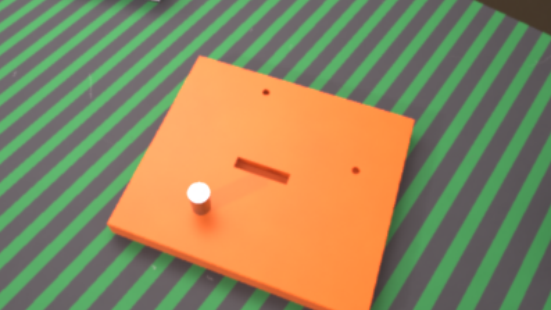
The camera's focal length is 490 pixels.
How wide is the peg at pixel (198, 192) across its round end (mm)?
11 millimetres
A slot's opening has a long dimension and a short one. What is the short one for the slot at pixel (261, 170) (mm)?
8 millimetres
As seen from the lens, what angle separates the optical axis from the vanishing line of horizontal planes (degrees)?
61°
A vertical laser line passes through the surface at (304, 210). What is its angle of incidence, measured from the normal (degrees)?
0°
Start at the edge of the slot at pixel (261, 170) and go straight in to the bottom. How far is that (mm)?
7 millimetres
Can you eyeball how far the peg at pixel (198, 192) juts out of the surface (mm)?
18 millimetres
